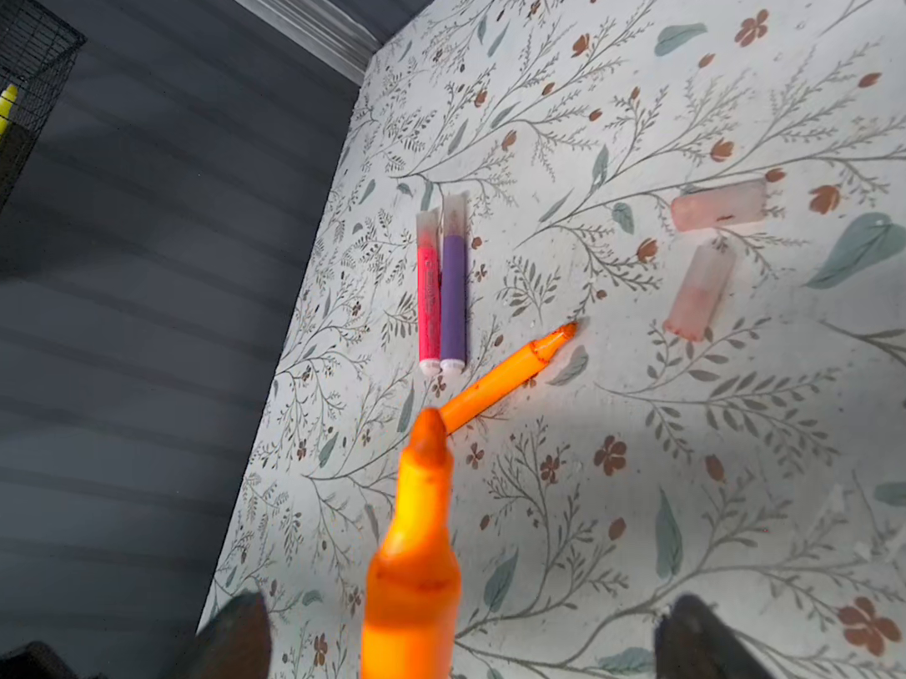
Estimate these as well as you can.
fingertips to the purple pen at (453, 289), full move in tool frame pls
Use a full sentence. In the end effector's own frame, reaching the purple pen at (453, 289) takes a move of 0.5 cm to the left, 7.2 cm down and 28.0 cm forward.
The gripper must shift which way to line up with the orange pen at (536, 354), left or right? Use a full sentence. The orange pen at (536, 354) is positioned to the gripper's right.
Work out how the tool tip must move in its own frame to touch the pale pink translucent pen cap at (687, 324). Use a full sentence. The fingertips will meet the pale pink translucent pen cap at (687, 324) after a gripper-frame move of 9.7 cm to the right, 2.6 cm down and 14.8 cm forward.
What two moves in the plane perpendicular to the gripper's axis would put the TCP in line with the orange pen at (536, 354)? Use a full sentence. To line the gripper up with the orange pen at (536, 354) in its own frame, it should move 3.9 cm to the right and 6.4 cm down.
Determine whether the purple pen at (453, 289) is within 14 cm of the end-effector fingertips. nope
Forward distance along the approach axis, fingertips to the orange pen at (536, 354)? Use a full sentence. The remaining forward travel before the fingers are even with the orange pen at (536, 354) is 18.8 cm.
